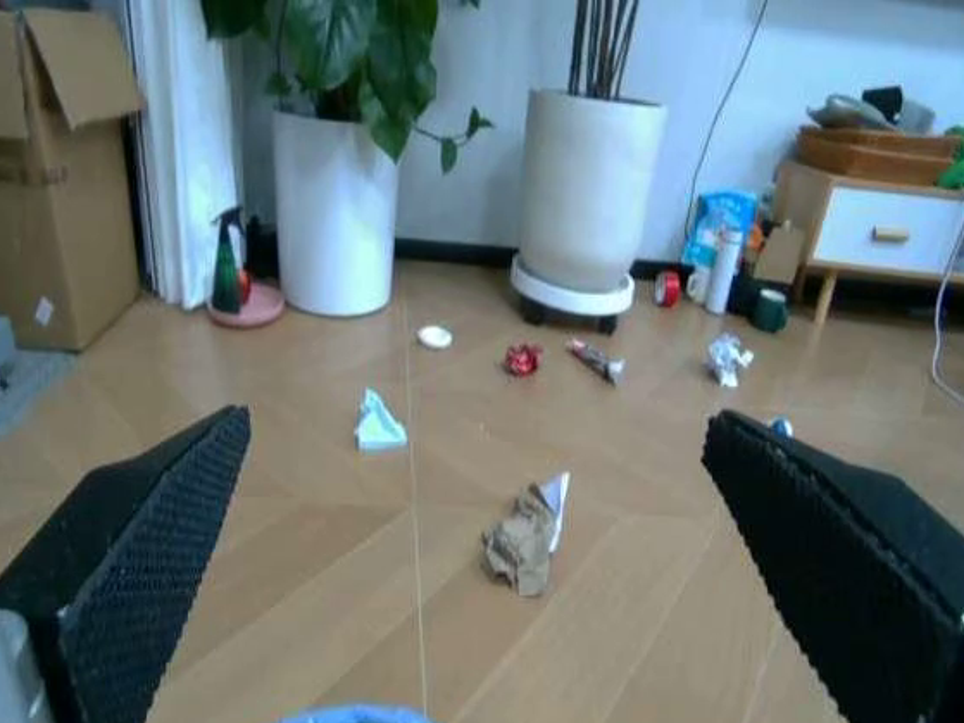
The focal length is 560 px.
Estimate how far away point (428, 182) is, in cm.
202.6
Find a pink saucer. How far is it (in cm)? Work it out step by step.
Pixel: (261, 309)
Edges: (215, 322), (281, 295)
Apparent span = sqrt((281 - 215)^2 + (322 - 295)^2) = 71 px
True span: about 20.8 cm
Distance = focal length * true span / apparent span = 560 * 20.8 / 71 = 164.1 cm
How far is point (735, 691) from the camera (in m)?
0.78
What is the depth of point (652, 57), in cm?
191.9
